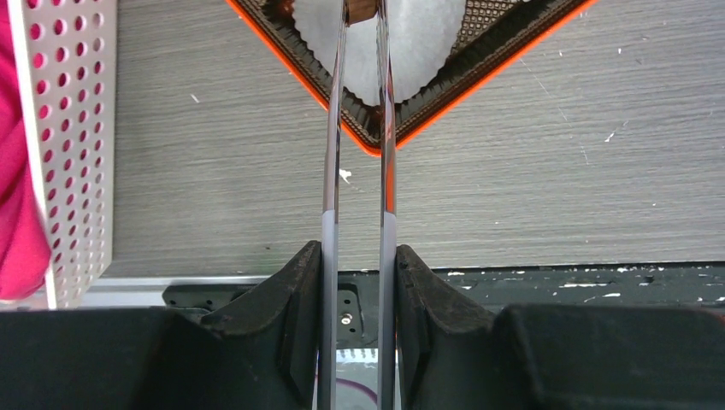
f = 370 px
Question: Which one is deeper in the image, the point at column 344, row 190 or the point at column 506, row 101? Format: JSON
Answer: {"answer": "point at column 344, row 190"}

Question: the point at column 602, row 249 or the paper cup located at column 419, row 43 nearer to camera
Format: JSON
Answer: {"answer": "paper cup located at column 419, row 43"}

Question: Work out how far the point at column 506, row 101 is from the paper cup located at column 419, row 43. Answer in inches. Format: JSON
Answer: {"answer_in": 3.0}

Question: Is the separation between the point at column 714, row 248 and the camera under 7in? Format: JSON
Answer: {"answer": false}

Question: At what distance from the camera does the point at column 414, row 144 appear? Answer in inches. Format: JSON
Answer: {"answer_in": 10.7}

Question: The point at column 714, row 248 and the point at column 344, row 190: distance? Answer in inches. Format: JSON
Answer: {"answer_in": 11.8}

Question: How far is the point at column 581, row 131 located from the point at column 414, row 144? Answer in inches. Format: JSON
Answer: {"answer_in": 4.6}

